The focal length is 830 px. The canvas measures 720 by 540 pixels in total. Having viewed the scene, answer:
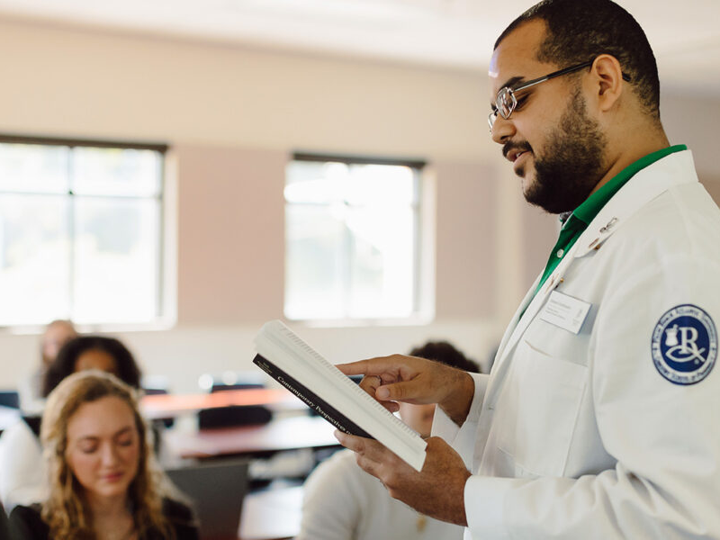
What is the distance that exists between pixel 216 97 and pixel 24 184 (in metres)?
1.88

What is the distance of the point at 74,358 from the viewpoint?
3.84 metres

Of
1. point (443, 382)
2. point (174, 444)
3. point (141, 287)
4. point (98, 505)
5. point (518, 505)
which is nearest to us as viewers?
point (518, 505)

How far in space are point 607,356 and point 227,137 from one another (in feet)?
23.1

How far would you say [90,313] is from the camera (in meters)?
7.56

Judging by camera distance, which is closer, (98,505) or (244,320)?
(98,505)

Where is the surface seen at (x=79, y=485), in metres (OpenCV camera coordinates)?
(-0.84, 0.64, 2.49)

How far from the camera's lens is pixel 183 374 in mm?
7615

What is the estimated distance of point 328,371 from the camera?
3.77 feet

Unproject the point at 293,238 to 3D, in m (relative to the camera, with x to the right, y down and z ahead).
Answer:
(-0.66, -0.31, 8.33)

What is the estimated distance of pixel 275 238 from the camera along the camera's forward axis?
8015 millimetres

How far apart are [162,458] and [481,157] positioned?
6.05m

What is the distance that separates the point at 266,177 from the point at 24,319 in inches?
99.3

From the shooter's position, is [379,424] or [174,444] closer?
[379,424]

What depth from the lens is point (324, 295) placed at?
8.54 m

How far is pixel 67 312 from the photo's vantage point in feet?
24.5

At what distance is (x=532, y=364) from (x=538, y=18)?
1.82ft

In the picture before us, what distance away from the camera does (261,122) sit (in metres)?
7.97

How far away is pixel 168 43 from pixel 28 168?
167cm

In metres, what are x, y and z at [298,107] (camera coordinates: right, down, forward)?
(-0.60, -1.59, 8.14)

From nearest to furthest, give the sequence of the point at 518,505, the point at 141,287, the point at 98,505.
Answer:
1. the point at 518,505
2. the point at 98,505
3. the point at 141,287

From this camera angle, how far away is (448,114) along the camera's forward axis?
888cm
